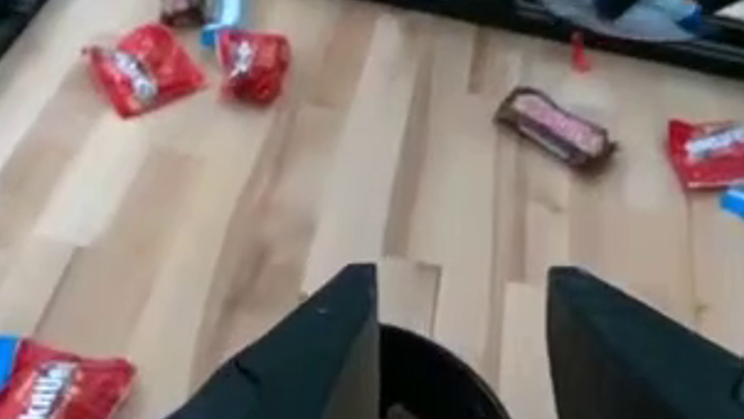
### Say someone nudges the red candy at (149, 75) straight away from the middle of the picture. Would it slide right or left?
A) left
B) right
A) left

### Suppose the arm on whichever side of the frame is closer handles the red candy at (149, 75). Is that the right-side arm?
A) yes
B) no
B) no

